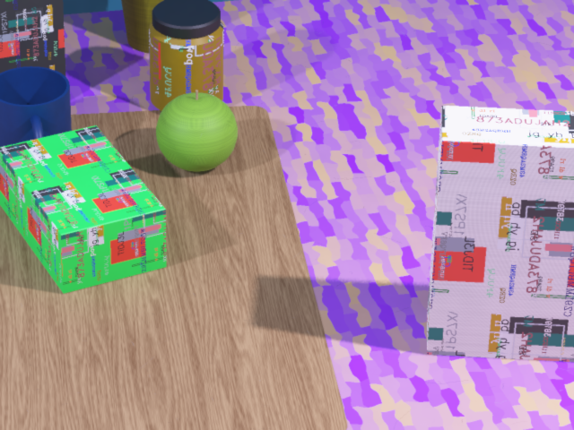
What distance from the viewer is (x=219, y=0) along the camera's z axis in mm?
2558

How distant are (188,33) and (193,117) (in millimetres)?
119

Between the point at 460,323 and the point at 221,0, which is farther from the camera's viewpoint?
the point at 221,0

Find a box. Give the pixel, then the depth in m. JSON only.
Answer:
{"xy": [82, 209], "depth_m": 1.997}

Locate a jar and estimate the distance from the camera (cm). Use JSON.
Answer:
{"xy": [185, 50], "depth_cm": 222.0}

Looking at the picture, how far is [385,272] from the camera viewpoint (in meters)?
2.038

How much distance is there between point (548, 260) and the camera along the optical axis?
1867 mm

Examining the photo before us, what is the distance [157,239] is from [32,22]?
0.338 meters

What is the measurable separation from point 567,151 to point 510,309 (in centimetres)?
16.8

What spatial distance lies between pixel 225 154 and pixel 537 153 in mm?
442

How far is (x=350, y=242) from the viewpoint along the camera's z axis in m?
2.080

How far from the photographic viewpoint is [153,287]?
2.009 m

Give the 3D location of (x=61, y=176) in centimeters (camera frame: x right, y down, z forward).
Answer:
(-21.4, -3.6, 204.3)

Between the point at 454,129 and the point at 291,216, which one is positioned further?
the point at 291,216

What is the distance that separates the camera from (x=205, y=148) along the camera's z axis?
213.8cm

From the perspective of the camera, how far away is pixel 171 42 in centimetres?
222.0

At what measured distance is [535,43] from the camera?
2.427 m

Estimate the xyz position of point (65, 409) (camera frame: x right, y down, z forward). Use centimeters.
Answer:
(-19.1, 16.7, 185.2)
